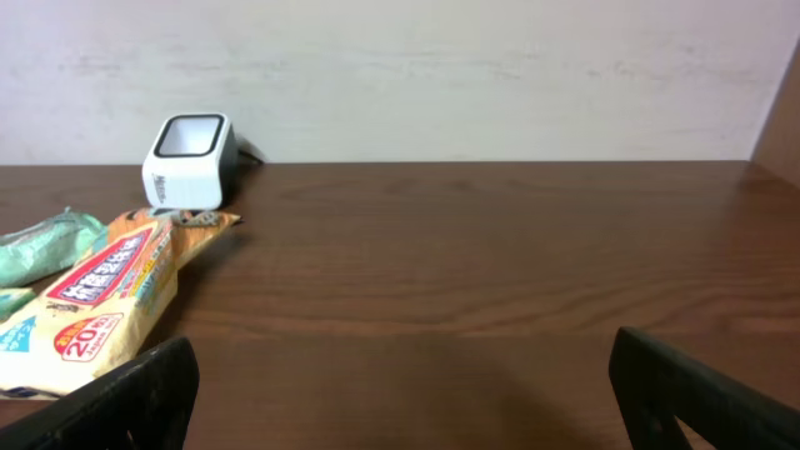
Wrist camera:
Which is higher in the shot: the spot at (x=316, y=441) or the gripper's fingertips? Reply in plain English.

In the shot, the gripper's fingertips appear higher than the spot at (x=316, y=441).

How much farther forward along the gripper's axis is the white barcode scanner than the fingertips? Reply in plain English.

Projected onto the approach axis, the distance from the fingertips to the white barcode scanner comes to 37.4 centimeters.

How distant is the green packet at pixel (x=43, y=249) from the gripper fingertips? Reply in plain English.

Distance from the fingertips to the green packet at pixel (x=43, y=249): 42.7 centimeters.

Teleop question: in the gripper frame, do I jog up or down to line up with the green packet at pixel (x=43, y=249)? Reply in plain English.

To aim directly at the green packet at pixel (x=43, y=249), the end effector must shift, in its own frame, down.

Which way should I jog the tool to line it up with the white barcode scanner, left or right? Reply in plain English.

The white barcode scanner lies to the gripper's left.

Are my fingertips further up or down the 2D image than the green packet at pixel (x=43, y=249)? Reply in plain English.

The fingertips are further down in the 2D image.

